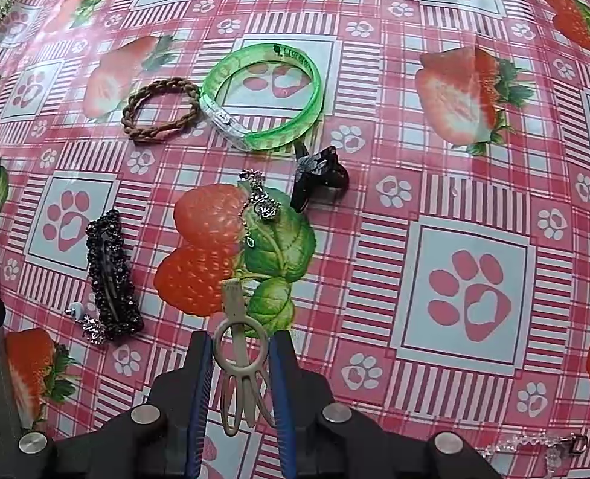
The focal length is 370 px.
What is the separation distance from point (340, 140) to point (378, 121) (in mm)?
27

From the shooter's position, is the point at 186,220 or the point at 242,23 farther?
the point at 242,23

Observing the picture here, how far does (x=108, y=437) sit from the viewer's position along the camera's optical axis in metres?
0.059

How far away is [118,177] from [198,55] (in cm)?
11.0

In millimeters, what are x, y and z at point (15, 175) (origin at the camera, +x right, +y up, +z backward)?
(-237, 58, -250)

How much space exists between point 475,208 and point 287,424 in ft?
0.531

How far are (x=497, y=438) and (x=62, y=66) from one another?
444 millimetres

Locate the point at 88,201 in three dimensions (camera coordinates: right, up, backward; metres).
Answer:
(-0.141, 0.027, -0.226)

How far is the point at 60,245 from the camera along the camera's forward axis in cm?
22.1

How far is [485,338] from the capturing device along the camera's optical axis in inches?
6.66

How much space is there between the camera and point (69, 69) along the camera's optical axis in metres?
0.275

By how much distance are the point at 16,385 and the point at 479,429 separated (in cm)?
30.1

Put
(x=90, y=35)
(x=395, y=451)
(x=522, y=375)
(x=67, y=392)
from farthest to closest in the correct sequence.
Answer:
(x=90, y=35) > (x=67, y=392) > (x=522, y=375) > (x=395, y=451)

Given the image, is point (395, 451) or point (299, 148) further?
point (299, 148)

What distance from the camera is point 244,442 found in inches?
6.81

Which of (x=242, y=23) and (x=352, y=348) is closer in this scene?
(x=352, y=348)

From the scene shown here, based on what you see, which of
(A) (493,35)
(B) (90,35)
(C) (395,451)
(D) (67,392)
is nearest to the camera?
(C) (395,451)

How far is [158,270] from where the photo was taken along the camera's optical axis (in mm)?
205

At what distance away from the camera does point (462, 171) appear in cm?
19.3

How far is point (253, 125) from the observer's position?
0.729ft

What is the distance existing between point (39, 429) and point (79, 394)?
53mm

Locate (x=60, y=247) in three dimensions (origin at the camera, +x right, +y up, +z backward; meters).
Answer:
(-0.161, -0.005, -0.221)

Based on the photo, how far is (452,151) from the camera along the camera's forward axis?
198 mm
